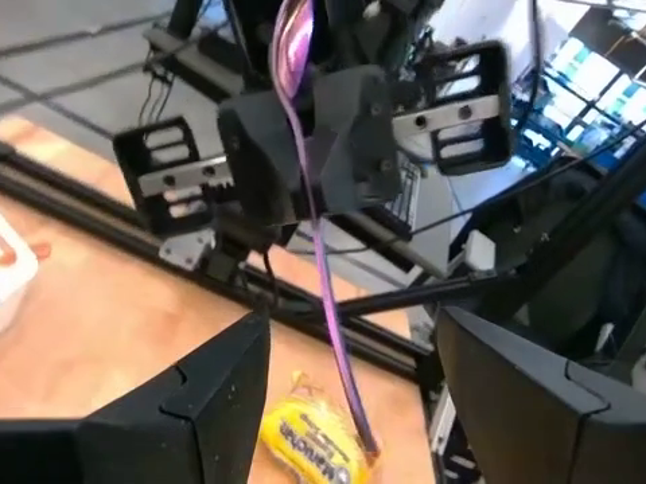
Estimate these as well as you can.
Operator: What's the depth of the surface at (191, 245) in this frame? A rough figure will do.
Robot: about 61 centimetres
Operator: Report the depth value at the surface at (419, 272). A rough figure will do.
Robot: about 90 centimetres
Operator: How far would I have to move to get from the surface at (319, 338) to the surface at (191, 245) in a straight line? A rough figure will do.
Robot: about 23 centimetres
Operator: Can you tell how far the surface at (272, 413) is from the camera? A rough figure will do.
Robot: about 47 centimetres
